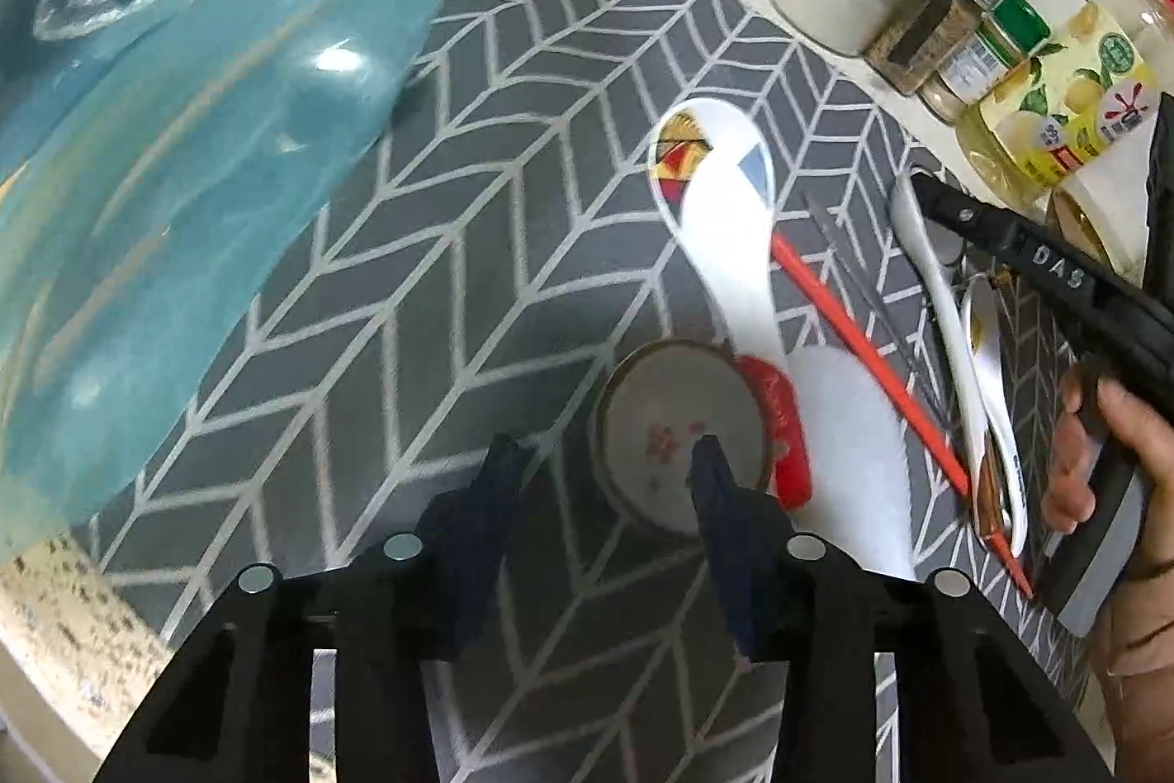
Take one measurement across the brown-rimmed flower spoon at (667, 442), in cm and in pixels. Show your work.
Physical size ≈ 4.9 cm
Endpoints: (601, 490), (748, 384)
Apparent size = √((748 − 601)² + (490 − 384)²) = 181 px
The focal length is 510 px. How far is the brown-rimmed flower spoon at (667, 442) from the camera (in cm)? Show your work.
Distance = focal length × physical size ÷ apparent size = 510 × 4.9 ÷ 181 = 13.8 cm
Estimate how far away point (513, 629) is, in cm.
10.8
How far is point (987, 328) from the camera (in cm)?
19.5
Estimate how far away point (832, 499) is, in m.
0.147
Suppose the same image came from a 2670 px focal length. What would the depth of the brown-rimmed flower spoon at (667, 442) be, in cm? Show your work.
Distance = focal length × physical size ÷ apparent size = 2670 × 4.9 ÷ 181 = 72.3 cm
